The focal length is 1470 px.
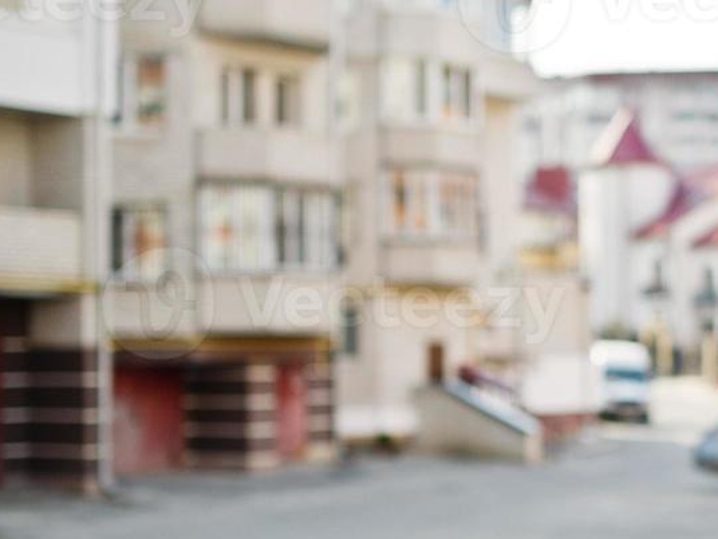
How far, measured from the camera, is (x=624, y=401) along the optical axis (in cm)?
4811

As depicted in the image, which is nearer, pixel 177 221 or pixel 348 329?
pixel 177 221

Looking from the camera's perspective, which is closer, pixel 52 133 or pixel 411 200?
pixel 52 133

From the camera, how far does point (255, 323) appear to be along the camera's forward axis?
96.5 ft

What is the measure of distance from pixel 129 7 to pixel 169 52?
120cm

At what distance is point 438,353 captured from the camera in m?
37.0

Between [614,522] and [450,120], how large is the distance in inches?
658

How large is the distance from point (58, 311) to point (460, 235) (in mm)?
12045

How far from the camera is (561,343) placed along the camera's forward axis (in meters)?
43.9

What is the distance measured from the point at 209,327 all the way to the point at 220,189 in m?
2.84

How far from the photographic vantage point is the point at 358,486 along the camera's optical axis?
27.9 meters

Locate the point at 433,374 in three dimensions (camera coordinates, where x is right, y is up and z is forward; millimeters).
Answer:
(1871, -2645, 37098)

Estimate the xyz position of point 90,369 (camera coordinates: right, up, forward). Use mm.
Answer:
(-4483, -1721, 26043)

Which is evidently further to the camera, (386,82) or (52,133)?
(386,82)

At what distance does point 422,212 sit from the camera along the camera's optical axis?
35.4m

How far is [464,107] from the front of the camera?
120 ft

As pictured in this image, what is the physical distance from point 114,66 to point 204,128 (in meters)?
2.62

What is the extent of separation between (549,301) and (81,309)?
63.9 ft

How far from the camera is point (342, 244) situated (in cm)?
3488

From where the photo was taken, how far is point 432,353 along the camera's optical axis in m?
36.9

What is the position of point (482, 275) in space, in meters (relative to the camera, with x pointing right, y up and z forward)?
(3.22, -0.15, 38.36)
